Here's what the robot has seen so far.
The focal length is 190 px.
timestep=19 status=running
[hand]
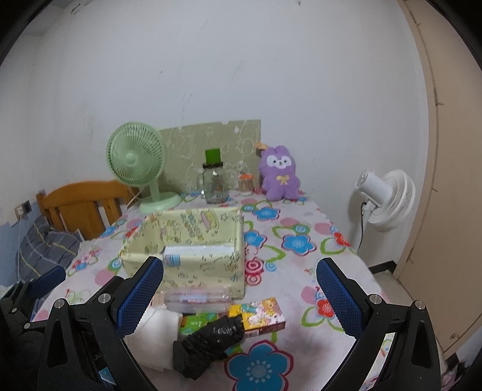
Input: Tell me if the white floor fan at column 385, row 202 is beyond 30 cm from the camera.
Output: yes
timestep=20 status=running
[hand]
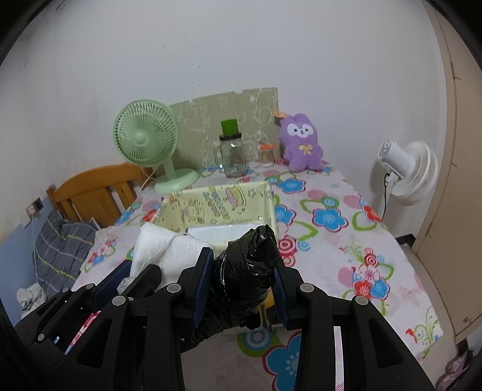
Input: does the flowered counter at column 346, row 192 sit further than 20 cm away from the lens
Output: yes
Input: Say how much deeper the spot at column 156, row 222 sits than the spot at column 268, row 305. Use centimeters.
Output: 7.8 cm
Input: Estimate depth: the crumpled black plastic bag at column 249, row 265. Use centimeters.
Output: 9.3 cm
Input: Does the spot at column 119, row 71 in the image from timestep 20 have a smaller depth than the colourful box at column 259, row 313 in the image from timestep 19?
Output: no
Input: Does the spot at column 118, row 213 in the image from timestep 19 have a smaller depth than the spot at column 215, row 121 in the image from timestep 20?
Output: no
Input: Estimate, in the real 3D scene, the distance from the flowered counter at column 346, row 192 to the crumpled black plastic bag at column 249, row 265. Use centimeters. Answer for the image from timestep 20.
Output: 44.3 cm
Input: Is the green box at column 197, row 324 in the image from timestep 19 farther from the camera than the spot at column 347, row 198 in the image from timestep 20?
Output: no
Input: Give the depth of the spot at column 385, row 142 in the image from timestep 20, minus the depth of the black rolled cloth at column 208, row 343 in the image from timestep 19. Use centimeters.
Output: 36.3 cm
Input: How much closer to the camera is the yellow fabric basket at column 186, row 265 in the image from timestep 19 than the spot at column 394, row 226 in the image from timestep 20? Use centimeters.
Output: 66.3 cm
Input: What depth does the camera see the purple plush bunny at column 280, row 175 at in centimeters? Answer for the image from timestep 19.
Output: 62.1 cm
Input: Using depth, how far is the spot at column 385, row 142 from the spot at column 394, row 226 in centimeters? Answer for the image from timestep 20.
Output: 70.2 cm
